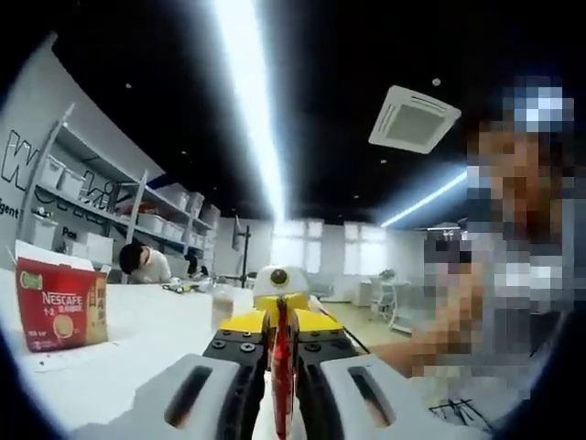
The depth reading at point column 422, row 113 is 1.31 m.
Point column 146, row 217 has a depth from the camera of 2.31 m.
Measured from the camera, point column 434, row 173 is 2.48 m away.
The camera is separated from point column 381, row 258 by 5.00 m.
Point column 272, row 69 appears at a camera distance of 1.36 m.
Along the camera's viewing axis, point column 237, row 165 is 3.11 m out.
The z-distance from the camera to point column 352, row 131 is 2.08 m.
